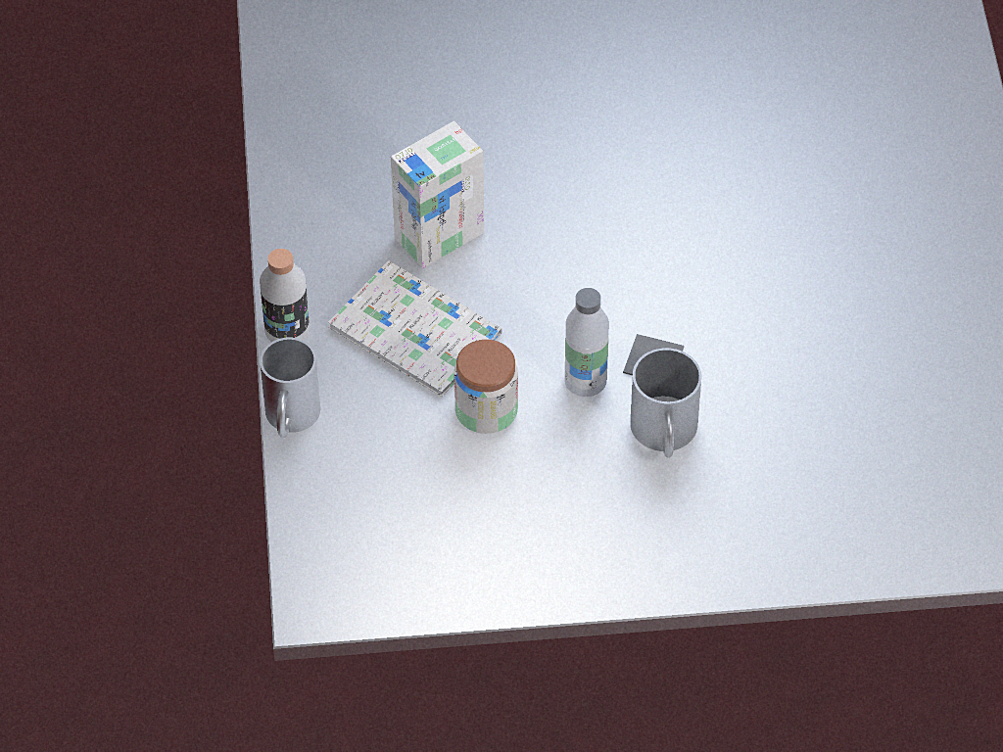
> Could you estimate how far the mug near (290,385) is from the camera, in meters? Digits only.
3.75
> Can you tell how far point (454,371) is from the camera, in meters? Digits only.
3.78
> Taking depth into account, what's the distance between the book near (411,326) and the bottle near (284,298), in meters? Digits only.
0.17
